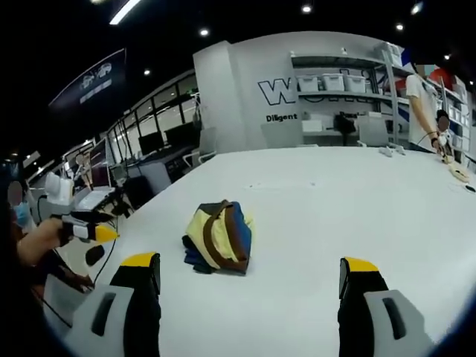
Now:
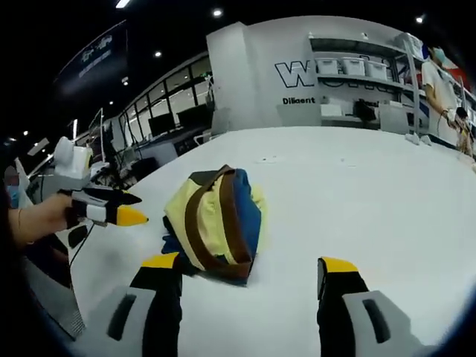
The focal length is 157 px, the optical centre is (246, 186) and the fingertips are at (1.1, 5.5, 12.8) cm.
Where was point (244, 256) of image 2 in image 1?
[242, 257]
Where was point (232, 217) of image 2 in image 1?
[234, 235]
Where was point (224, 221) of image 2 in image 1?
[229, 237]
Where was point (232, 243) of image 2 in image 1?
[235, 250]
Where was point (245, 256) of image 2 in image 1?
[243, 257]
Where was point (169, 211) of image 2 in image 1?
[190, 233]
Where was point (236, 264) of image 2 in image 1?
[238, 262]
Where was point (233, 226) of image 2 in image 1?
[235, 240]
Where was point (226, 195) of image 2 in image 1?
[229, 222]
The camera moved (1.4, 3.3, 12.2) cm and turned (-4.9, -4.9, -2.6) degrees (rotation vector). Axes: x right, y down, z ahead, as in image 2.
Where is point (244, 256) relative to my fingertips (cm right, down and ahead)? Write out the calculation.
Same point in image 1: (242, 257)
Lens distortion: too large to triangulate
Depth by eye ≈ 15.5 cm
Right of the camera ≈ -0.3 cm
Down from the camera ≈ 7.5 cm
Offset = (right, down, depth) - fingertips = (-0.3, 7.5, 15.5) - (1.1, 5.5, 12.8) = (-1.4, 2.0, 2.7) cm
If I closed now, would that point be between the fingertips? no
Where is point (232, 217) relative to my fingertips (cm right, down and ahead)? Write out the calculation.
Same point in image 1: (234, 235)
Lens distortion: too large to triangulate
Depth by eye ≈ 18.3 cm
Right of the camera = (x - centre x) × depth / focal length = (232 - 246) × 18.3 / 157 = -1.6 cm
Down from the camera = (y - centre y) × depth / focal length = (217 - 186) × 18.3 / 157 = 3.6 cm
Offset = (right, down, depth) - fingertips = (-1.6, 3.6, 18.3) - (1.1, 5.5, 12.8) = (-2.7, -1.9, 5.5) cm
If I closed now, would that point be between the fingertips? no
